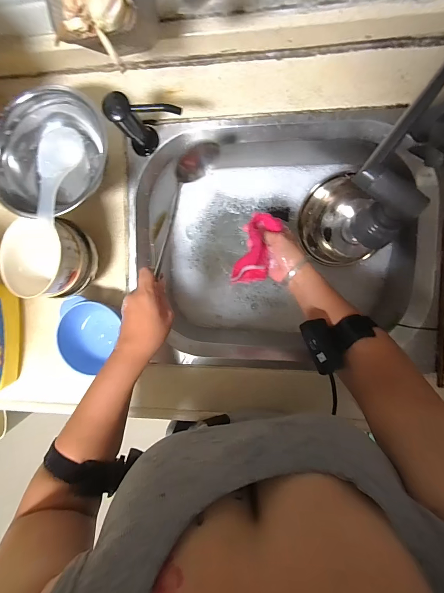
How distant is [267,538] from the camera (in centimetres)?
20.7

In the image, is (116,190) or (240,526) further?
(116,190)

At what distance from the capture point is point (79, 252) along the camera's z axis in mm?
442

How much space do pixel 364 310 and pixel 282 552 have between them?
0.47 m

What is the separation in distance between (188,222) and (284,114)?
0.855 ft

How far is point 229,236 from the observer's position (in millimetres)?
633

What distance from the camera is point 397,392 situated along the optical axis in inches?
13.22

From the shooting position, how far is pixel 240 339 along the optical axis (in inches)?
24.36

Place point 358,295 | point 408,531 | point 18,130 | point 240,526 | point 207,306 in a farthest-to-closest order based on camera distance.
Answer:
point 207,306 → point 358,295 → point 18,130 → point 240,526 → point 408,531

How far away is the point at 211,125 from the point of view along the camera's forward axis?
60.0 cm

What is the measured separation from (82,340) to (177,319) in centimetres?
18.5

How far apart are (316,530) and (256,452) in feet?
0.22

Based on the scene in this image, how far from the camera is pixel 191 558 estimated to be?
0.20 meters

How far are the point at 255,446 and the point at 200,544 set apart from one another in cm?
8.0

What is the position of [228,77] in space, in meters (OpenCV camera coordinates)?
(0.010, -0.337, 0.472)

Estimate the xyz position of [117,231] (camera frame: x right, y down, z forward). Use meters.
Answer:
(-0.175, -0.108, 0.511)

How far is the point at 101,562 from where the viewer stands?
0.19 metres

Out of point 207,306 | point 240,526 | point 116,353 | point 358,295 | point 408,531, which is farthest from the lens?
point 207,306

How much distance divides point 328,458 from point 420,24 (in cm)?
56.1

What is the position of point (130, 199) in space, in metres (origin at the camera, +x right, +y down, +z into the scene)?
(-0.152, -0.161, 0.510)

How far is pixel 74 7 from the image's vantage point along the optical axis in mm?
314

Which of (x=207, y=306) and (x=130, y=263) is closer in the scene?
(x=130, y=263)
